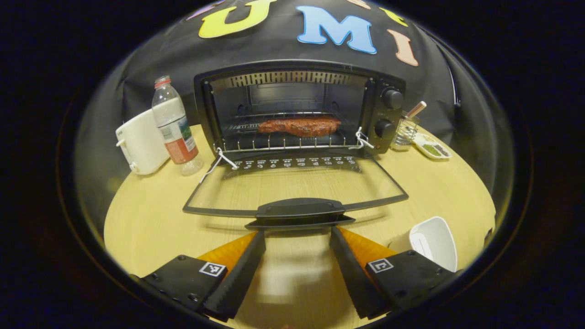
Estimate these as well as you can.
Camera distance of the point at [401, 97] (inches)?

6.2 inches

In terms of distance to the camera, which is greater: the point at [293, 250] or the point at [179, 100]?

the point at [179, 100]

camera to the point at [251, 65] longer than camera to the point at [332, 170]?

no

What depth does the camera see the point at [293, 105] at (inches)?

15.8 inches

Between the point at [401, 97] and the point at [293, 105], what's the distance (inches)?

12.2 inches

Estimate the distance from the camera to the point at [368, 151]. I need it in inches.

9.8 inches

